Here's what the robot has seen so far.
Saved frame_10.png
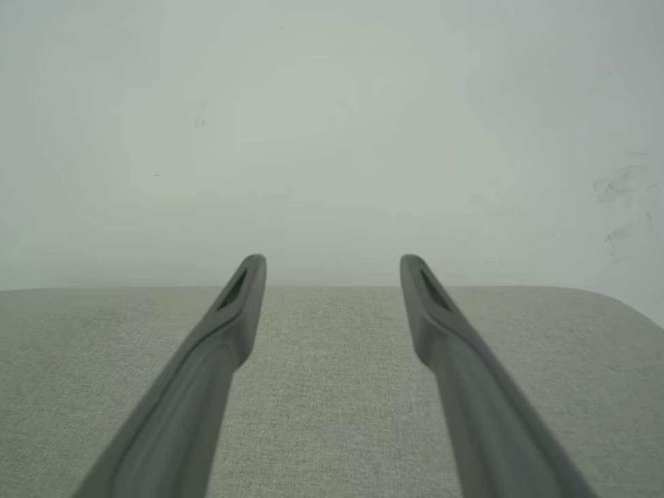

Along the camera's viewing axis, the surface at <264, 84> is 22.4 in out.
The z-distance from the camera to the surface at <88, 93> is 23.7 in.
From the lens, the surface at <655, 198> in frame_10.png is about 22.5 in away.
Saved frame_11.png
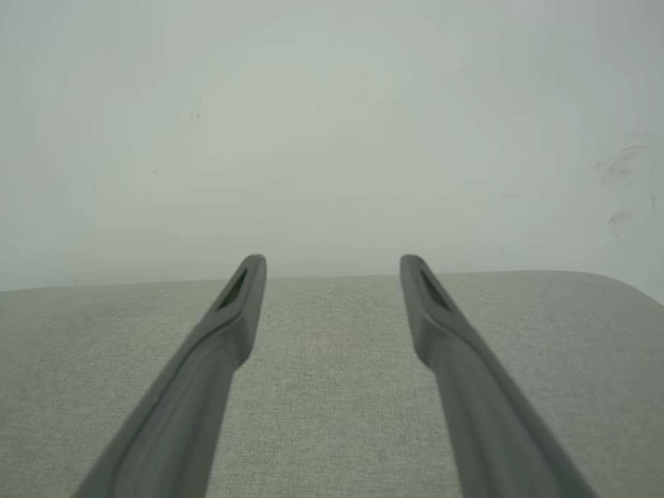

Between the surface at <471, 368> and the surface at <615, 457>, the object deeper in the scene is the surface at <615, 457>.
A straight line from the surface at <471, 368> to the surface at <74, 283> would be 36.7 in long.
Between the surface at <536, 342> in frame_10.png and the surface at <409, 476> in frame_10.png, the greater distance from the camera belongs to the surface at <536, 342> in frame_10.png.
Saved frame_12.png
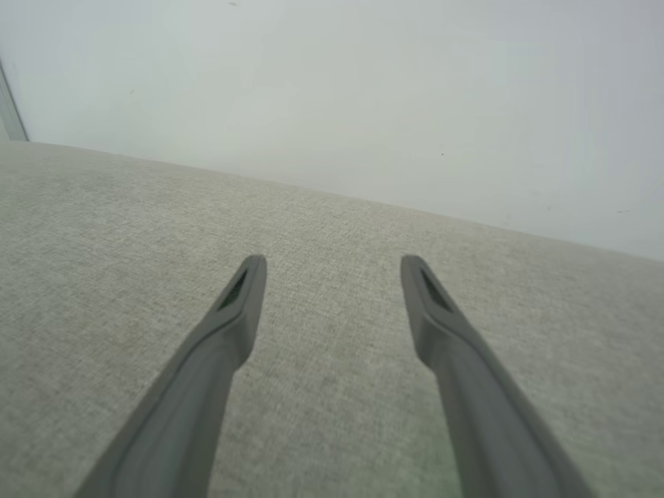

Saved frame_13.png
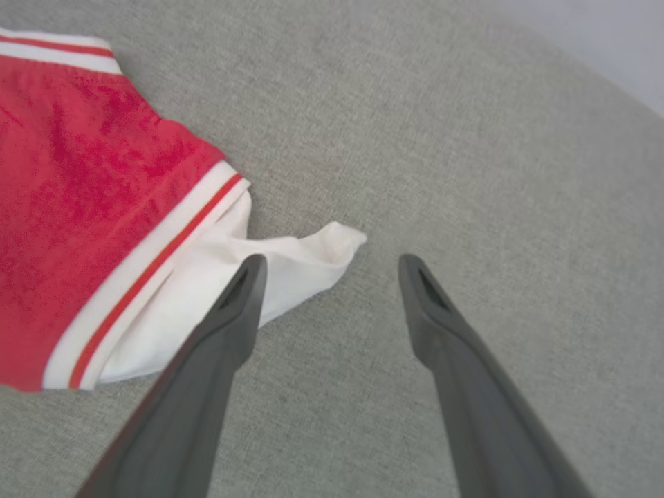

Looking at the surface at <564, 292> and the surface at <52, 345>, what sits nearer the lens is the surface at <52, 345>.
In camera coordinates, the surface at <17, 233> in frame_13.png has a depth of 5.3 in.
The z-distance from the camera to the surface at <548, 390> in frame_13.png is 7.0 in.
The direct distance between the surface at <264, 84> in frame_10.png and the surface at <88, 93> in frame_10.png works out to 13.3 in.
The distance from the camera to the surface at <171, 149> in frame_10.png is 24.6 in.
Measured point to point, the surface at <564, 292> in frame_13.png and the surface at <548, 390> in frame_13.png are 2.1 in apart.
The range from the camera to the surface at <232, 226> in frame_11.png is 26.3 in.
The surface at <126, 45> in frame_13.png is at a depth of 6.3 in.
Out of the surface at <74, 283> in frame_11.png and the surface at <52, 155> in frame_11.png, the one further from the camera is the surface at <74, 283> in frame_11.png.
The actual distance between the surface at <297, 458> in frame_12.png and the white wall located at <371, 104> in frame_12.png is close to 15.6 in.
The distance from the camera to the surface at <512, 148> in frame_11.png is 22.3 in.
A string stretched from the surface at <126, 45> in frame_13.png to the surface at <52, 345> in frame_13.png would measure 5.6 in.
